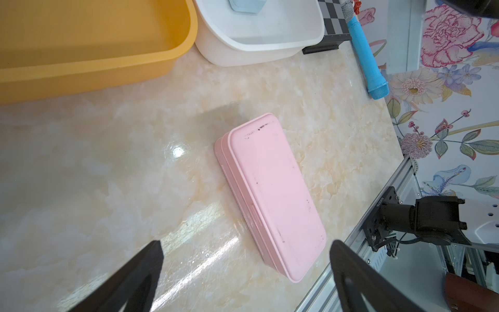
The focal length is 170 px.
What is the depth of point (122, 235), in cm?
18.4
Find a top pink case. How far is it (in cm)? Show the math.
Position in the image: (260, 169)
Opposite edges: (241, 125), (306, 272)
Span in pixels = √((306 − 241)² + (272 − 125)²) = 161 px
Real span ≈ 19.6 cm
Distance = focal length × real span ÷ span in pixels = 170 × 19.6 ÷ 161 = 20.7 cm
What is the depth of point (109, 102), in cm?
19.4
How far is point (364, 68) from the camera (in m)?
0.51
